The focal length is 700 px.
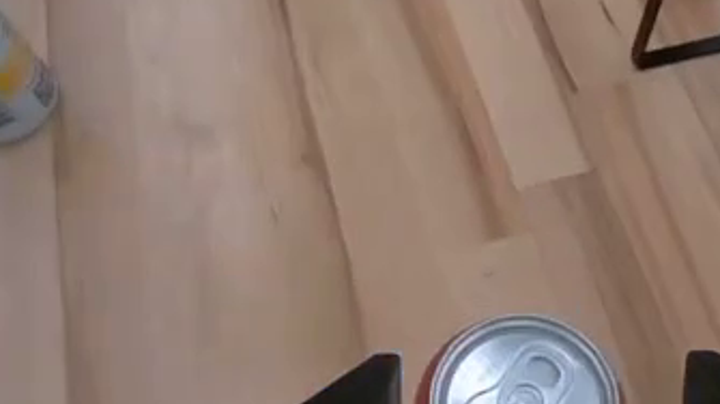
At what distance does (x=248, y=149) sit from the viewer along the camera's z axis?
0.395m

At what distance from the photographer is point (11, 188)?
404 mm

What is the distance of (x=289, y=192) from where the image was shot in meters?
0.379

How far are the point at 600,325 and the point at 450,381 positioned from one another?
15.2 cm

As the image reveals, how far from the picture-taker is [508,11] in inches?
16.58

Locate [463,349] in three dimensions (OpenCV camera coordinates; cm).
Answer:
(3.0, 4.3, 20.0)

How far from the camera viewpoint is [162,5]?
45.6 cm

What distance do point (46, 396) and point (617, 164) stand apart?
0.302 m

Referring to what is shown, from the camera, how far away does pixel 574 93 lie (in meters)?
0.386

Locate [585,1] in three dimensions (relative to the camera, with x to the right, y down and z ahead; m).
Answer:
(0.138, -0.123, 0.418)

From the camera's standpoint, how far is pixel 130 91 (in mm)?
426

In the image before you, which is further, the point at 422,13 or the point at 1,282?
the point at 422,13

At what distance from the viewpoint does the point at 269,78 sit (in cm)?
41.8

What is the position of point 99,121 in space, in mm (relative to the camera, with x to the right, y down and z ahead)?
(-139, -43, 418)

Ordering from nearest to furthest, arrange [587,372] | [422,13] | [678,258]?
1. [587,372]
2. [678,258]
3. [422,13]

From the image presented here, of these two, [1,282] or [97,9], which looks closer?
[1,282]

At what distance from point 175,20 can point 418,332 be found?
0.245 metres

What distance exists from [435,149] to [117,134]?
0.173m

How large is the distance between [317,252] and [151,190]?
9.7 cm

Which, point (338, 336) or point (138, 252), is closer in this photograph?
point (338, 336)

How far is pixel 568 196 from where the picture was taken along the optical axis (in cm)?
35.5

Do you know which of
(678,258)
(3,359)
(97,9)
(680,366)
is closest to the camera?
(680,366)

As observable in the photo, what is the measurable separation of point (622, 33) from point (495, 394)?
28.8 cm
